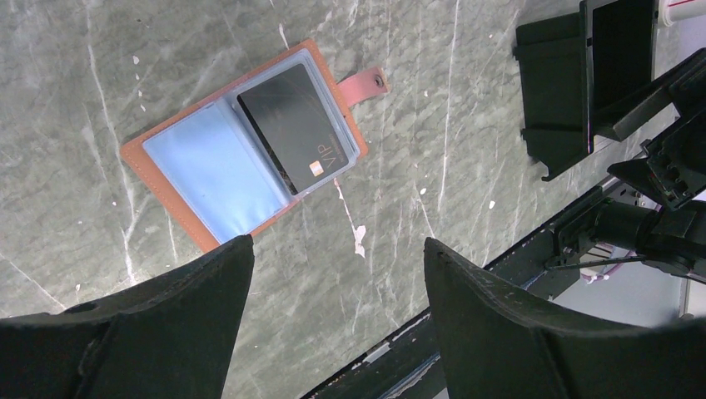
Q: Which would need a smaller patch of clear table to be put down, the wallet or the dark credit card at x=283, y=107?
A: the dark credit card
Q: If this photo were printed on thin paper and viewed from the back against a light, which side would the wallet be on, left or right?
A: right
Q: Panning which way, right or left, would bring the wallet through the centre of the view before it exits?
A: left
